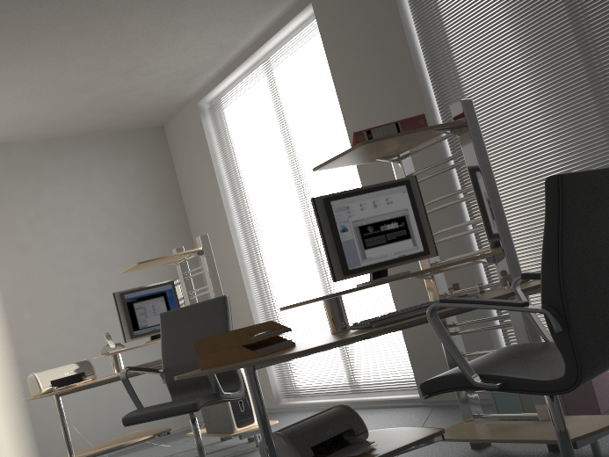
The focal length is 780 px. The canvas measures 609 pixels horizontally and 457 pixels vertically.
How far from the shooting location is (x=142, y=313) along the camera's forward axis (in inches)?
223

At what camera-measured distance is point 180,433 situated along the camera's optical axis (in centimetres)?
716

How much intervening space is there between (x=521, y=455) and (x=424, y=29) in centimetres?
265

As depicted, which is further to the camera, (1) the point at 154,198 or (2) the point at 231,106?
(1) the point at 154,198

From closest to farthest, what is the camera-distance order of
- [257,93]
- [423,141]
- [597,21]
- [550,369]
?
1. [550,369]
2. [423,141]
3. [597,21]
4. [257,93]

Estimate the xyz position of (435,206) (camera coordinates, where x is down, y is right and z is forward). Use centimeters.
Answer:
(-14, 81, 492)

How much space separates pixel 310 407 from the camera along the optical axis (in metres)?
6.49

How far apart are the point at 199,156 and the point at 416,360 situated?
3159mm

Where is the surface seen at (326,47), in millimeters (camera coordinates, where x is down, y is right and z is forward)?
(-1275, 152, 5548)

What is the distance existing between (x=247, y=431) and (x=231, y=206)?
2.51 metres

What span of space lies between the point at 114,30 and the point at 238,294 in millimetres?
2849

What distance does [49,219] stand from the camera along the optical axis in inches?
279

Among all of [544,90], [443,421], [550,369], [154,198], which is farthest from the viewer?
[154,198]

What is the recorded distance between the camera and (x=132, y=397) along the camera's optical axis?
4318 mm

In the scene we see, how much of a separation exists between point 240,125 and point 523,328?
157 inches

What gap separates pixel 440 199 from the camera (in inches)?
146

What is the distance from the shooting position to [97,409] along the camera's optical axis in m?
6.93

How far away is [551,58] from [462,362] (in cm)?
233

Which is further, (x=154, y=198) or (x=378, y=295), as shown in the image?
(x=154, y=198)

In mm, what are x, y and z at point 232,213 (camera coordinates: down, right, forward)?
(-133, -668, 7191)

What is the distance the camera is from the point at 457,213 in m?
4.79

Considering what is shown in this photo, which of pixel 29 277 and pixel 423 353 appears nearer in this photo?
pixel 423 353

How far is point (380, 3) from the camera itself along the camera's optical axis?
16.5ft
